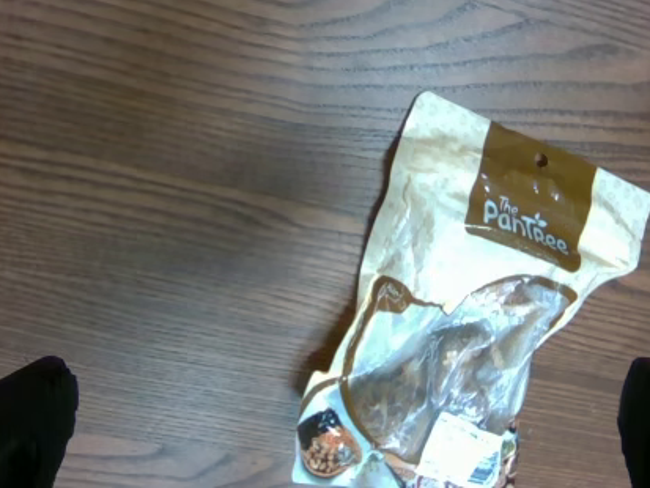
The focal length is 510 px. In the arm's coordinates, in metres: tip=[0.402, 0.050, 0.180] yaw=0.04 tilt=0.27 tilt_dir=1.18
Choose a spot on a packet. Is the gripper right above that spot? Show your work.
Packet: pixel (512, 225)
Where the gripper would land: (299, 195)
Gap right in the image ~ 0.111 m
Gap up in the image ~ -0.011 m
Image right, in the arm's axes = (cos(yaw), sin(yaw)) = (cos(0.04), sin(0.04)) = (0.999, 0.040)
Image up, in the arm's axes = (-sin(yaw), cos(yaw)) = (-0.040, 0.999)
Move = gap right * image right + gap up * image up = 0.111 * (0.999, 0.040) + (-0.011) * (-0.040, 0.999) = (0.111, -0.007) m
New position = tip + move = (0.402, 0.050) + (0.111, -0.007) = (0.513, 0.043) m
Distance to move = sqrt(0.111**2 + (-0.007)**2) = 0.111 m
Lined up (within 0.02 m)? 0.111 >= 0.02, so no
